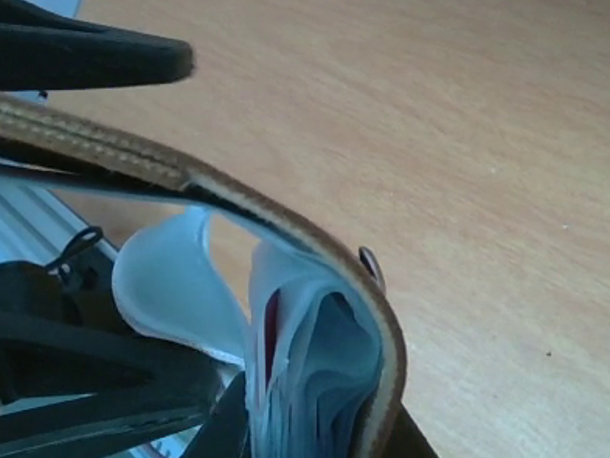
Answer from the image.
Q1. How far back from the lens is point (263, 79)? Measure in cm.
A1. That's 46.0 centimetres.

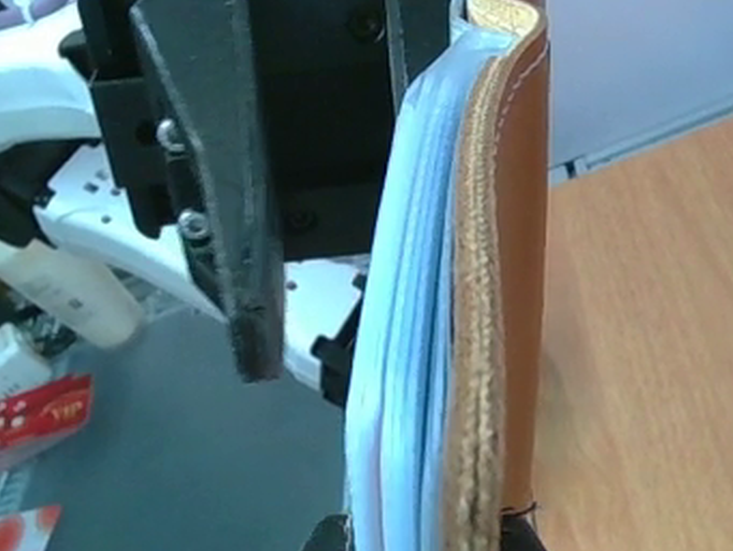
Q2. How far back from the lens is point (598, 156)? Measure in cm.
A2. That's 73.3 centimetres.

